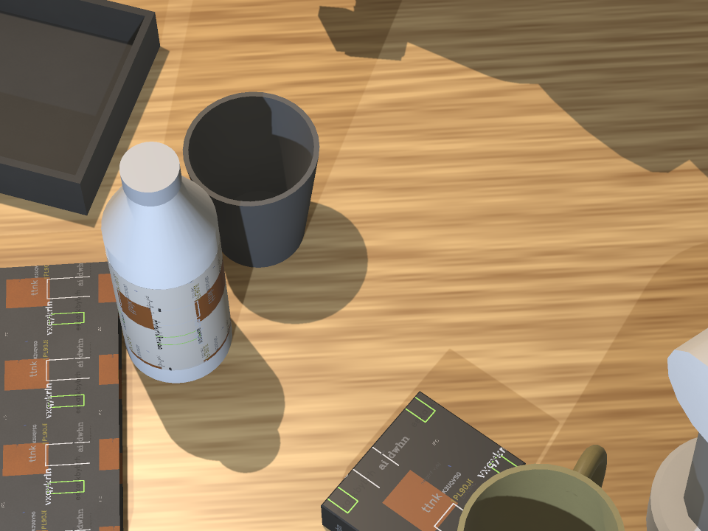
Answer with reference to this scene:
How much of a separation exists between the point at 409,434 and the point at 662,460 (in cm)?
13.9

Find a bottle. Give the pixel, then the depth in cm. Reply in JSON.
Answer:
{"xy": [167, 268], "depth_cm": 120.9}

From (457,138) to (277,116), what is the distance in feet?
0.417

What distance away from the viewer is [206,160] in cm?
132.5

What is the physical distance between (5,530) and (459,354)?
267 mm

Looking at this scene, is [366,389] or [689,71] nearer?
[366,389]

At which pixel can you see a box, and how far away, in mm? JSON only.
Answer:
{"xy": [416, 473], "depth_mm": 1254}

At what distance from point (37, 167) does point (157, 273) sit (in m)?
0.168

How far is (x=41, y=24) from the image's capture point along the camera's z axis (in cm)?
143.7

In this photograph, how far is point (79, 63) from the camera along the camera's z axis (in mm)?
1422

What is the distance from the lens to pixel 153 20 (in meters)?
1.403

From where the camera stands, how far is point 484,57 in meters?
1.421

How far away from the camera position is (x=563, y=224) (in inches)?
53.59

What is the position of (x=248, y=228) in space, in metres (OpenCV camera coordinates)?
(-0.058, -0.020, 1.300)

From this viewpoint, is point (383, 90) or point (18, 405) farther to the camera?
point (383, 90)

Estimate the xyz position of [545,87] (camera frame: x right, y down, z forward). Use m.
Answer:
(0.113, -0.105, 1.410)

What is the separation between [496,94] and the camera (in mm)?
1408

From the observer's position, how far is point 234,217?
1.290 m

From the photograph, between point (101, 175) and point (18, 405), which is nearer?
point (18, 405)
